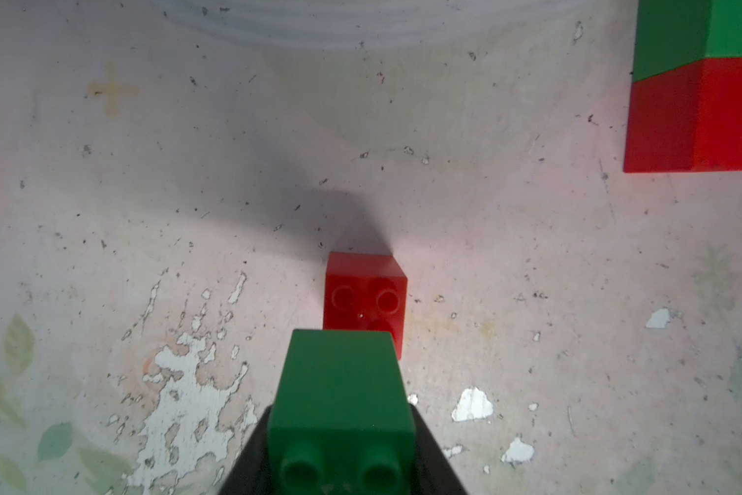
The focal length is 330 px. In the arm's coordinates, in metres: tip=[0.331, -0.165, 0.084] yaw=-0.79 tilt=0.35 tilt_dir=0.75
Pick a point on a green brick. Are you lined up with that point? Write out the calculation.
Green brick: at (340, 395)
Spot straight below the gripper: (340, 408)
Offset right in the picture ≈ 0.000 m
Offset up in the picture ≈ 0.016 m
Picture right, in the arm's axes = (cos(yaw), sin(yaw)) = (cos(-0.79), sin(-0.79)) = (0.704, -0.710)
Picture up, in the arm's axes = (-sin(yaw), cos(yaw)) = (0.710, 0.704)
Move = offset right × picture right + offset up × picture up = 0.000 × (0.704, -0.710) + 0.016 × (0.710, 0.704) = (0.011, 0.011) m
Target = tip + move = (0.331, -0.165) + (0.011, 0.011) = (0.342, -0.154) m
Length of the move = √(0.011² + 0.011²) = 0.016 m
Lined up (within 0.02 m)? 0.016 < 0.02, so yes
